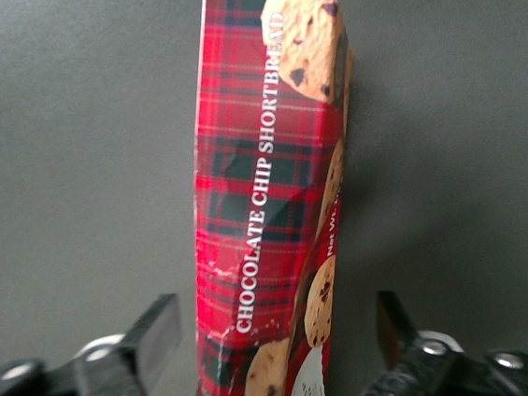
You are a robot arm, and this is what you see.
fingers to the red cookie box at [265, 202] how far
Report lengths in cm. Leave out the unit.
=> 6.8
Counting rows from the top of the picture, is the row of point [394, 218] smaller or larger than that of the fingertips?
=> smaller
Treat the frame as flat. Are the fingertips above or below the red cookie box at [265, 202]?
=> below
